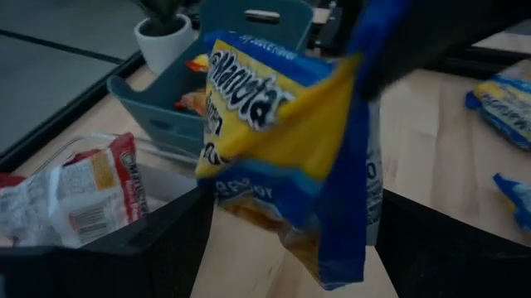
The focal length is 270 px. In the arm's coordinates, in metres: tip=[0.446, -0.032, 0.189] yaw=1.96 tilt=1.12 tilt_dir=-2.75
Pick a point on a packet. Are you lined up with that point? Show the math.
Packet: pixel (282, 157)
Where the gripper would land if it went straight down: (292, 198)
Gap right in the picture ≈ -0.006 m
Gap up in the picture ≈ -0.013 m, ignoring height (the point only appears above the landing spot because of the viewpoint)
Picture right, in the arm's axes = (cos(yaw), sin(yaw)) = (cos(1.96), sin(1.96)) = (-0.379, 0.925)
Picture up, in the arm's axes = (-sin(yaw), cos(yaw)) = (-0.925, -0.379)
Move = gap right × picture right + gap up × picture up = -0.006 × (-0.379, 0.925) + (-0.013) × (-0.925, -0.379) = (0.014, -0.001) m
Target = tip + move = (0.446, -0.032) + (0.014, -0.001) = (0.460, -0.033) m
Distance to move = √(0.014² + (-0.001)²) = 0.014 m
Lined up (within 0.02 m)? 0.014 < 0.02, so yes
